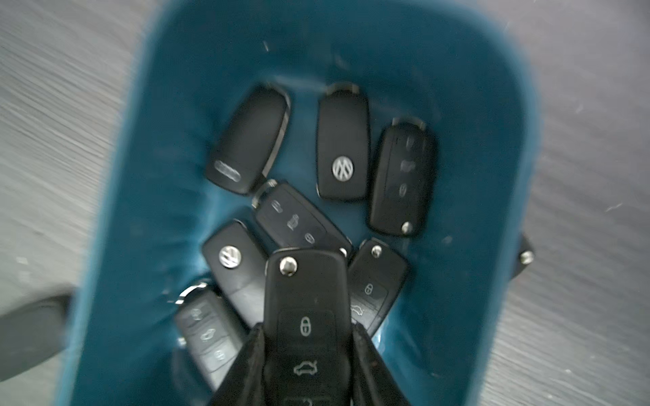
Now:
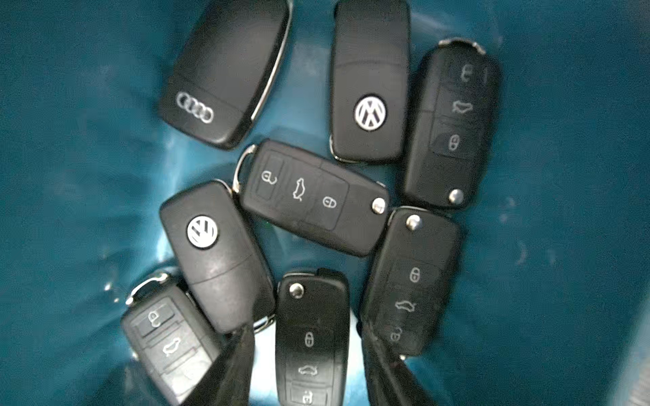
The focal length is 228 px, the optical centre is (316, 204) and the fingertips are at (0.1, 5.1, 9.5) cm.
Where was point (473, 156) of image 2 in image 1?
[418, 198]
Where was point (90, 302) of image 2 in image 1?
[152, 303]
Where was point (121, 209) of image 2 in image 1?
[175, 238]
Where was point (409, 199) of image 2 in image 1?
[374, 229]
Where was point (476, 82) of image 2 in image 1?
[417, 149]
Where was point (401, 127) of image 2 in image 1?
[364, 179]
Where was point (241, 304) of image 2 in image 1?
[257, 307]
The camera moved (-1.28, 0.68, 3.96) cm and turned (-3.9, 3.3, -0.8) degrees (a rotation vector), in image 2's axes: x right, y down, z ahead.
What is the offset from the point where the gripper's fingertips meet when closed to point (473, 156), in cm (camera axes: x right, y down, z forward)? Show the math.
Same point in image 1: (418, 198)
Lens distortion: small
Corrected for the turn = (418, 198) rotated by (3.9, -3.3, 0.8) degrees = (403, 184)
Disparity in x = 403 − 473 = -70 px
Pixels from centre = 403 − 316 = 87 px
Depth = (focal length × move right − pixels from centre × move ahead) / disparity = (228 × (-1.28) − 87 × 3.96) / (-70) = (-291.84 − 344.52) / (-70) = -636.36 / (-70) = 9.1 cm
Right of the camera = (x − centre x) × depth / focal length = (473 − 316) × 9.1 / 228 = 6.3 cm
Down from the camera = (y − centre y) × depth / focal length = (156 − 204) × 9.1 / 228 = -1.9 cm
Offset = (right, down, depth) − fingertips = (6.3, -1.9, 9.1) − (0.1, 5.1, 9.5) = (6.2, -7.0, -0.4) cm
Would closing now pinch that exact spot? no
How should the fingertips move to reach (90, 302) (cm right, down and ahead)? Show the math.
Same point in image 1: (152, 303)
Lens distortion: small
Corrected for the turn = (152, 303) rotated by (3.9, -3.3, 0.8) degrees = (135, 287)
Disparity in x = 135 − 90 = 45 px
Pixels from centre = 135 − 316 = -181 px
Depth = (focal length × move right − pixels from centre × move ahead) / disparity = (228 × (-1.28) − (-181) × 3.96) / 45 = (-291.84 − (-716.76)) / 45 = 424.92 / 45 = 9.4 cm
Right of the camera ≈ -9.4 cm
Down from the camera ≈ 3.8 cm
Offset = (right, down, depth) − fingertips = (-9.4, 3.8, 9.4) − (0.1, 5.1, 9.5) = (-9.5, -1.3, -0.1) cm
Would closing now pinch that exact spot? no
